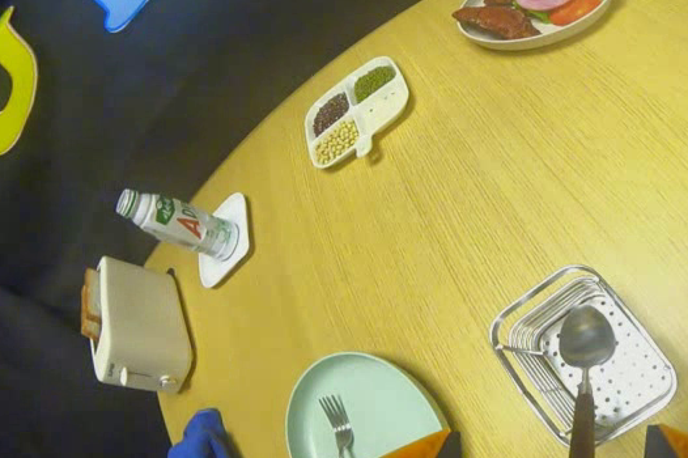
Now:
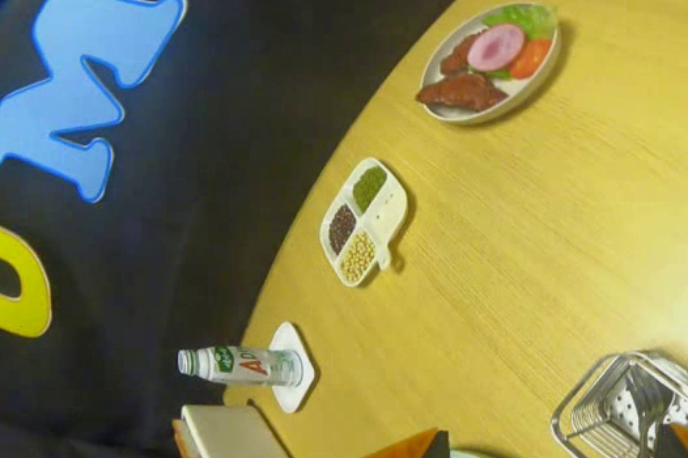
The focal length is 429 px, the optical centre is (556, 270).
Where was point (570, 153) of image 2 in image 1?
[585, 99]
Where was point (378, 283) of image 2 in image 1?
[348, 170]
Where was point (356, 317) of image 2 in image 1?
[312, 200]
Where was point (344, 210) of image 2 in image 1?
[340, 97]
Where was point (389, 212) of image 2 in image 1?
[384, 108]
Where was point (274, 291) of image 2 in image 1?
[240, 158]
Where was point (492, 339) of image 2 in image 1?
[443, 249]
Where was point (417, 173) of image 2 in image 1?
[426, 80]
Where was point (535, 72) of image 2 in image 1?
[574, 22]
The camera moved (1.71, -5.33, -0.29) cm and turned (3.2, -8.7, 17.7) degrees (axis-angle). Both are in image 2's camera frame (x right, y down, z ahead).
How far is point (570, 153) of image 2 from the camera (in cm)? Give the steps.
Same point in image 1: (585, 99)
Lens distortion: too large to triangulate
Depth by eye ≈ 41.9 cm
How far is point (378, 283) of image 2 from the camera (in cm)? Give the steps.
Same point in image 1: (348, 170)
Lens distortion: too large to triangulate
Depth by eye ≈ 51.6 cm
